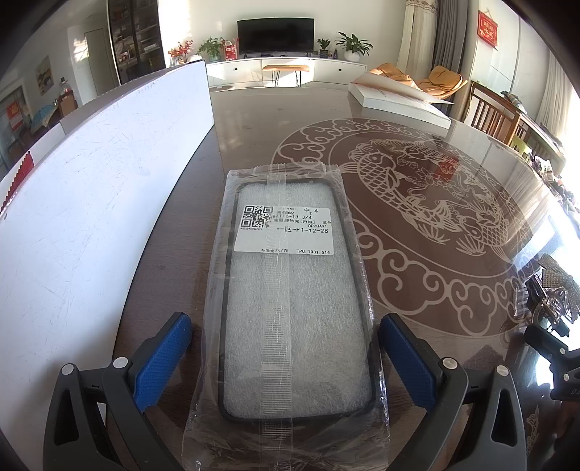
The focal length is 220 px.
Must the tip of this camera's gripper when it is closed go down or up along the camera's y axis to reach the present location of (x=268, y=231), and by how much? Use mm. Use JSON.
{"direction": "up", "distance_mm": 47}

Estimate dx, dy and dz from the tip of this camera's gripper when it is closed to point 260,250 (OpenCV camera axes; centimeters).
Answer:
(-1.3, -3.5, -0.2)

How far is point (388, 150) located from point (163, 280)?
0.268 meters

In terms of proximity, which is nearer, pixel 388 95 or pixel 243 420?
pixel 243 420

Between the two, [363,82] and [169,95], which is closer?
[169,95]

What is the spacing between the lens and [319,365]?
3.55 inches

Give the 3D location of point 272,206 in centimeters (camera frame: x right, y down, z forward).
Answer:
(-0.8, -3.1, 15.1)

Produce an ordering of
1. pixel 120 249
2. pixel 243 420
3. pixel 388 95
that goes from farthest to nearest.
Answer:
pixel 388 95, pixel 120 249, pixel 243 420

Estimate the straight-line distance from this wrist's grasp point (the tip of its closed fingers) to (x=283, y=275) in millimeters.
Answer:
25

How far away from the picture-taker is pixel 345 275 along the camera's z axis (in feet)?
0.388

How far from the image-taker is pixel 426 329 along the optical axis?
0.361ft

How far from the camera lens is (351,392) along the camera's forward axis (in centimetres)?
7.9

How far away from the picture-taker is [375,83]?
0.345 meters

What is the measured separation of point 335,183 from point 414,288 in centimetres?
9.8

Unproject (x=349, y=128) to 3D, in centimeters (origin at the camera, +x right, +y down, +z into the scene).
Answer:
(9.0, -16.8, 26.2)

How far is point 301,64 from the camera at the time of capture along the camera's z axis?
6.159 ft

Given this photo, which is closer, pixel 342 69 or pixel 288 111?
pixel 288 111

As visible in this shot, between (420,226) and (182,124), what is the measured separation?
0.241 meters

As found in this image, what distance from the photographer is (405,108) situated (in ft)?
1.043

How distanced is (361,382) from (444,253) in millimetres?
124

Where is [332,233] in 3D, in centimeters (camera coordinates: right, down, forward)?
(3.0, -1.1, 13.6)

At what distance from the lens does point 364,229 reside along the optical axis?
0.155 m

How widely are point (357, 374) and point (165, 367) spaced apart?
83mm

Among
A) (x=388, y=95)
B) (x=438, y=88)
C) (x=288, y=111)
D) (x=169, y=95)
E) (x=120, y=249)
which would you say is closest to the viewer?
(x=120, y=249)

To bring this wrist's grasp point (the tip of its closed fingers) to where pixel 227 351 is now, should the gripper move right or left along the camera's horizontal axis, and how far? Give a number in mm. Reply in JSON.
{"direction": "left", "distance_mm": 26}

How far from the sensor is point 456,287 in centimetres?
12.5

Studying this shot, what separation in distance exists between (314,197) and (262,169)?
0.058 m
